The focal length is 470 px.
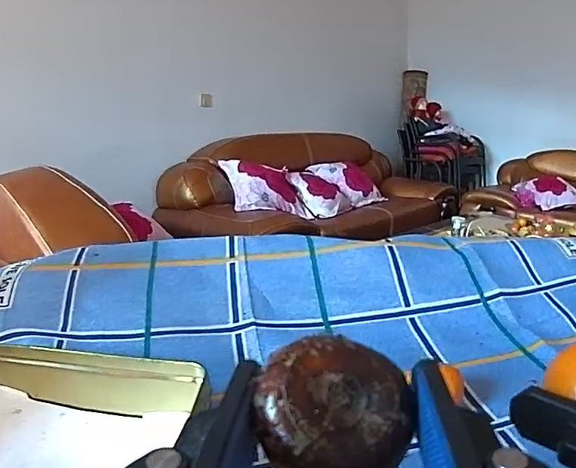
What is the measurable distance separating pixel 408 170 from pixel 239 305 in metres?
4.014

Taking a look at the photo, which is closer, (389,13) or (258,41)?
(258,41)

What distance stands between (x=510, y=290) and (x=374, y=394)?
0.383 m

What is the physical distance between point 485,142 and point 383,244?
4.178 metres

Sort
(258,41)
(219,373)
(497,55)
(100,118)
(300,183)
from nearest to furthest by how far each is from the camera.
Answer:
(219,373) < (100,118) < (300,183) < (258,41) < (497,55)

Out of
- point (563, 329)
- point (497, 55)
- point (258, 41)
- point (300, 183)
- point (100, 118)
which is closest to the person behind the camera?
point (563, 329)

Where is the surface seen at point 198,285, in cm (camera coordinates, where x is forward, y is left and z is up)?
(41.5, 8.2, -4.6)

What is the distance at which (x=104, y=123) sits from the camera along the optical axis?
2.462 m

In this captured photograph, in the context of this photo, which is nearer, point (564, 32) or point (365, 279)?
point (365, 279)

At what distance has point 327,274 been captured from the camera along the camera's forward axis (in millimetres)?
428

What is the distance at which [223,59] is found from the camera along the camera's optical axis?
2.978 meters

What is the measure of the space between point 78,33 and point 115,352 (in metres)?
2.468

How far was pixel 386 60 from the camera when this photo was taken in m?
4.271

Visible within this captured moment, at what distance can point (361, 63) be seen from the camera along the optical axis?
3.996 m

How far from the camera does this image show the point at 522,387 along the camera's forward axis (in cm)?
29.9

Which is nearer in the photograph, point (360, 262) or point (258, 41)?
point (360, 262)

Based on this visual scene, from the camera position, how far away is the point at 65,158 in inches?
91.68

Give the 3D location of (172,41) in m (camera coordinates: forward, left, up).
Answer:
(2.671, 0.746, 1.210)

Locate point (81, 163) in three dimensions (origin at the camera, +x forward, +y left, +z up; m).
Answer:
(2.400, 1.170, 0.402)

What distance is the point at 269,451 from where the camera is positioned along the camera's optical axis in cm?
9.5

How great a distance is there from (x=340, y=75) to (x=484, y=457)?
13.244 ft

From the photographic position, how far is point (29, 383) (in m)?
0.274

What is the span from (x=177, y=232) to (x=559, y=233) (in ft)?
6.317
